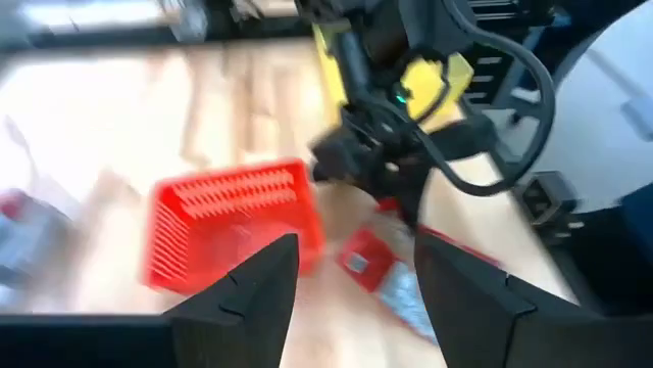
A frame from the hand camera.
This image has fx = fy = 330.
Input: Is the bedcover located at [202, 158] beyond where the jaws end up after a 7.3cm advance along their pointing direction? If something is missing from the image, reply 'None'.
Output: None
Input: Find a packet and give the pixel. If something is missing from the image, reply 'None'.
Output: [383, 271]
Input: Find the basket. Give the pixel, then the depth in cm. If something is missing from the image, reply 'None'.
Output: [230, 221], 36.6cm
